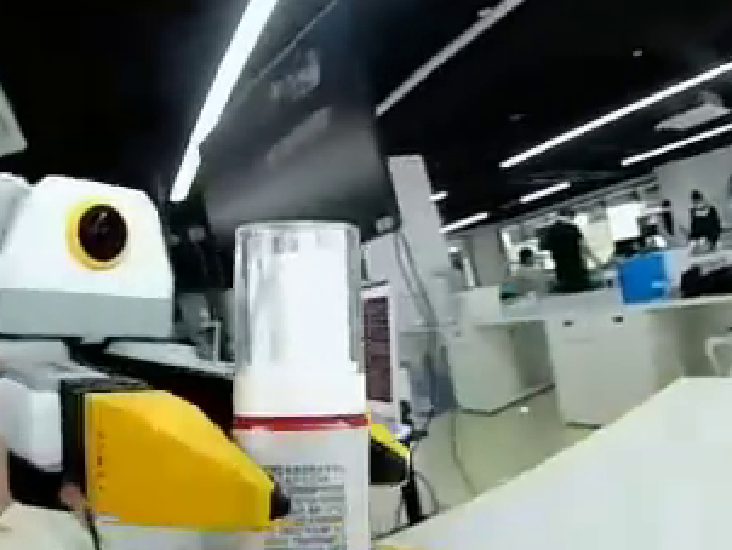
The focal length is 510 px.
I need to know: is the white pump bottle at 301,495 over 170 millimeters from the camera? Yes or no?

no

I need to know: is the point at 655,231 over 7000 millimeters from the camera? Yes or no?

no

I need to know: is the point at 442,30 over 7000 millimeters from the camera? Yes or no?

no

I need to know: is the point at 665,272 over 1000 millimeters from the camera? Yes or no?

yes

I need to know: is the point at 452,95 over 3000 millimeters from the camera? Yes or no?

yes

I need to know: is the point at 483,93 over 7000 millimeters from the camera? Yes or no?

no

